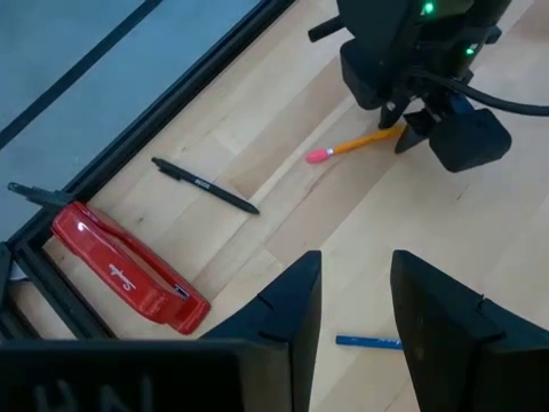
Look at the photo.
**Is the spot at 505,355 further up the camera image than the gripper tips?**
No

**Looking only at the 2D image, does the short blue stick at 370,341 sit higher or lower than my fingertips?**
Lower

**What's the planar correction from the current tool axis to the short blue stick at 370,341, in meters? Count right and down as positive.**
0.033, 0.177

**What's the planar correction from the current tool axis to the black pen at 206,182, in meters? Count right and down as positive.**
-0.140, 0.057

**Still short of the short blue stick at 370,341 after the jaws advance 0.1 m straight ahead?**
Yes

